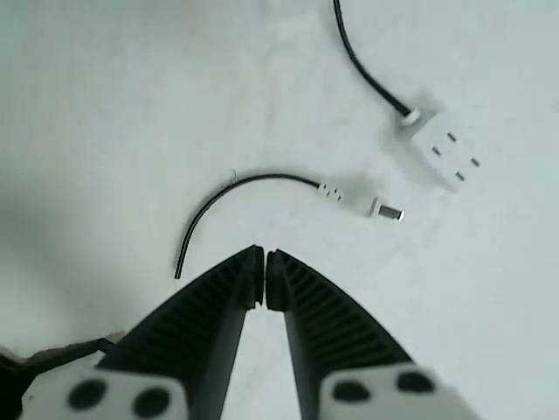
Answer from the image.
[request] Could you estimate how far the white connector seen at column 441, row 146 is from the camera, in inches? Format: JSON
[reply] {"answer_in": 10.3}
